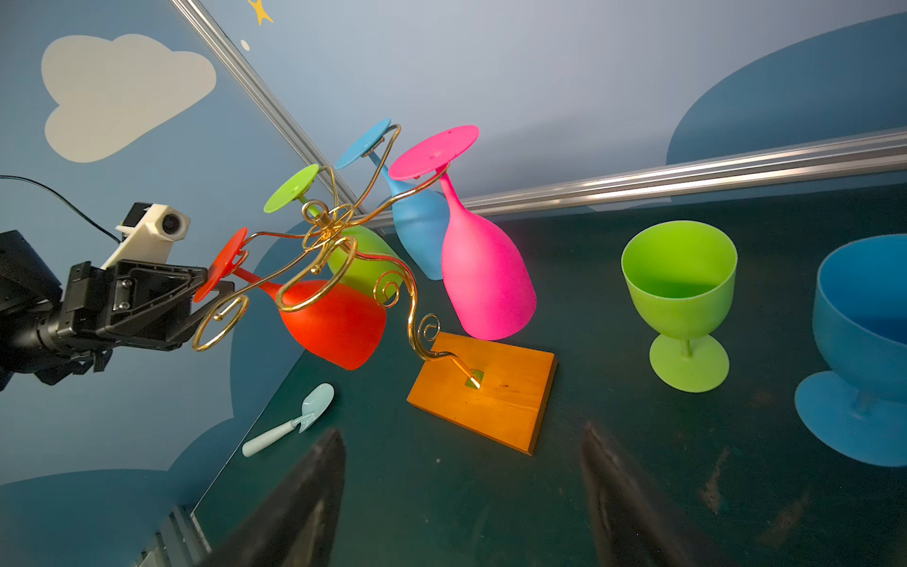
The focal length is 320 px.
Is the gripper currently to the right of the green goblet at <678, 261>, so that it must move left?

no

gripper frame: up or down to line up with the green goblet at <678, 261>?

down

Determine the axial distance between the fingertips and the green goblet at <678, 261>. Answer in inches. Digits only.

8

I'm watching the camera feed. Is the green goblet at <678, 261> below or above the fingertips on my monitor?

above

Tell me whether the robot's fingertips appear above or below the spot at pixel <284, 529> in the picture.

above

